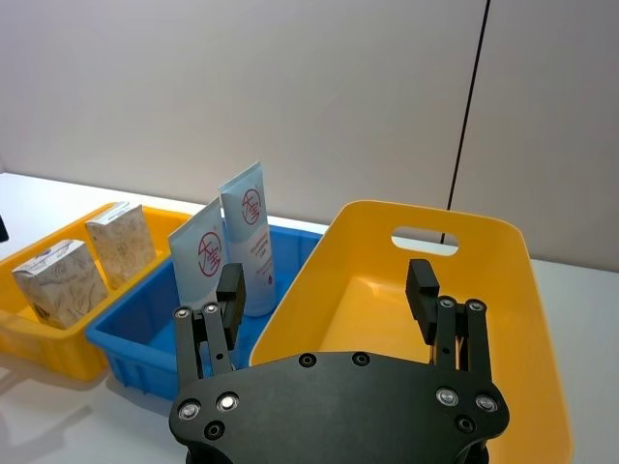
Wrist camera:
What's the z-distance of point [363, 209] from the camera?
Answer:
18.4 inches.
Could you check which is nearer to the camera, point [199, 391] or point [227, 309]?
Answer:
Point [199, 391].
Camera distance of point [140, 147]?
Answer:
27.8 inches.
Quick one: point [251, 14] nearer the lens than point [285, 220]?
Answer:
Yes.
